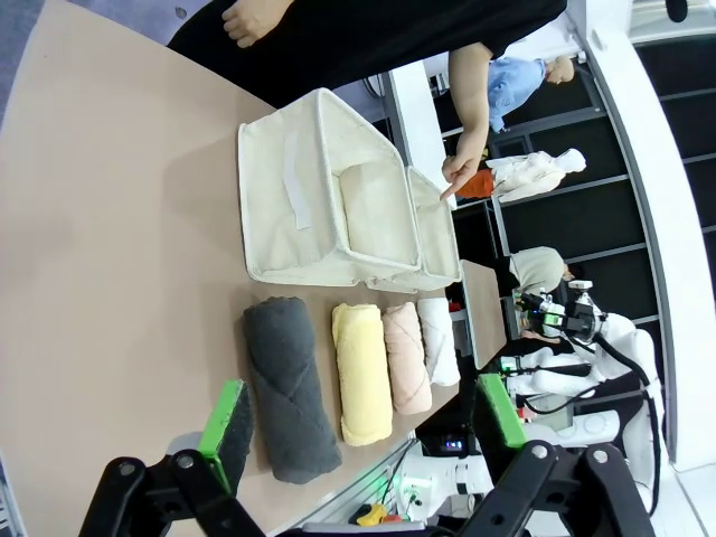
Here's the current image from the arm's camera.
How far from the grey towel @ (x=289, y=386) is point (x=544, y=138)?
1) 2.87m
2) 4.80m
2) 4.80m
the grey towel @ (x=289, y=386) vs point (x=604, y=121), which is further away
1) the grey towel @ (x=289, y=386)
2) point (x=604, y=121)
2) point (x=604, y=121)
What's the straight distance from point (x=604, y=121) over to point (x=696, y=266)?
1) 1.96m
2) 3.86m
1) 1.96m
Note to self: check how much farther point (x=533, y=182) is from the camera than point (x=36, y=81).
1) 1.72m
2) 3.13m
3) 5.69m
4) 0.95m
2) 3.13m
